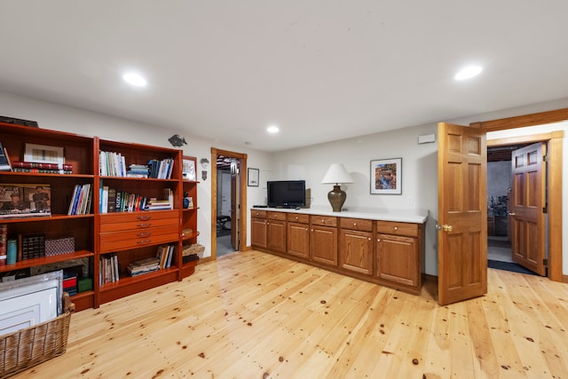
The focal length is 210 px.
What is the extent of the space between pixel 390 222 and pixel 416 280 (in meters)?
0.71

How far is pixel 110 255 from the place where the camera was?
2498mm

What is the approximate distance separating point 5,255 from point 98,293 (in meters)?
0.81

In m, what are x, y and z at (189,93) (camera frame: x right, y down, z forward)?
(-0.91, -0.93, 2.06)

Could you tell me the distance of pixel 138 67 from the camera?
1.63 m

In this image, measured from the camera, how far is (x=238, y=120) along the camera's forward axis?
2.79 metres

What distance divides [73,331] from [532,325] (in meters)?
4.07

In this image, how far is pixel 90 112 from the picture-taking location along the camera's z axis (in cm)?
251

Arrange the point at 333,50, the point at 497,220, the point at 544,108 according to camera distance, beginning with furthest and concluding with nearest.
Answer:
the point at 497,220
the point at 544,108
the point at 333,50

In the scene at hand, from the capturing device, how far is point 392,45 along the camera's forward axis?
137cm

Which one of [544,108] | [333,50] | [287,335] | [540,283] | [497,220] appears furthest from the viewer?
[497,220]

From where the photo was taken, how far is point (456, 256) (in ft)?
7.77

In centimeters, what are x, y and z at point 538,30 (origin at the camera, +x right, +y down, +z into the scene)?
(148, -92, 124)

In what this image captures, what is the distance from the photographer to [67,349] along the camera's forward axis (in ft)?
5.43

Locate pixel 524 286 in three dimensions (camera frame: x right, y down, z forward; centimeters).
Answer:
(300, 121, 266)

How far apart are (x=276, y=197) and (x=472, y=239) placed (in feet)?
9.98

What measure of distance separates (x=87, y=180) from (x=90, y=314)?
55.6 inches

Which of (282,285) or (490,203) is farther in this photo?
(490,203)

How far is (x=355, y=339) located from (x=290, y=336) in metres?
0.54

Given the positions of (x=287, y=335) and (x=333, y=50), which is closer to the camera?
(x=333, y=50)

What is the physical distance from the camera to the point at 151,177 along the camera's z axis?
2.73m

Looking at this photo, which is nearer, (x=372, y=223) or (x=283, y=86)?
(x=283, y=86)

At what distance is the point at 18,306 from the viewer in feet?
5.28
